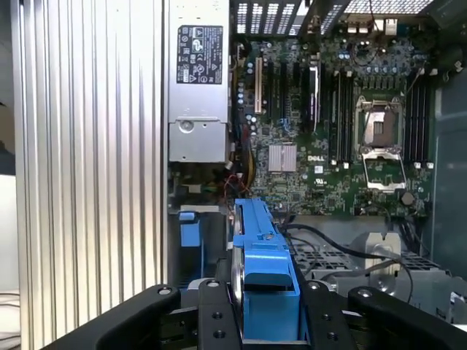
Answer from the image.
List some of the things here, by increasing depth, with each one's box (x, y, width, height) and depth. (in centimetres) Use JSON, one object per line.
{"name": "black cable", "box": [320, 260, 76, 21], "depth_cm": 37.9}
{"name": "black cable", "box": [283, 224, 131, 79], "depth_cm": 42.1}
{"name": "green motherboard", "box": [236, 39, 198, 177], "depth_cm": 47.2}
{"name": "black cable", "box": [364, 202, 30, 29], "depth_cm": 49.3}

